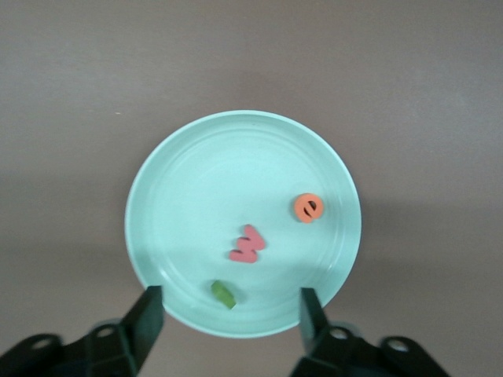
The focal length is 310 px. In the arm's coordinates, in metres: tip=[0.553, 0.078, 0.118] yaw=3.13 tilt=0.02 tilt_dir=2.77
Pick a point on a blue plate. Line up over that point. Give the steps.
Blue plate: at (233, 170)
Where the gripper would land: (237, 239)
Error right in the picture ≈ -0.003 m
Error up in the picture ≈ 0.063 m
Picture right, in the arm's axes = (cos(yaw), sin(yaw)) = (cos(3.13), sin(3.13)) = (-1.000, 0.012)
Picture up, in the arm's axes = (-sin(yaw), cos(yaw)) = (-0.012, -1.000)
Move = error right × picture right + error up × picture up = -0.003 × (-1.000, 0.012) + 0.063 × (-0.012, -1.000) = (0.002, -0.063) m
Goal = tip + move = (0.553, 0.078) + (0.002, -0.063) = (0.555, 0.015) m
Distance to move = √(0.002² + (-0.063)²) = 0.063 m
Lined up before moving (within 0.02 m)? 0.063 ≥ 0.02, so no
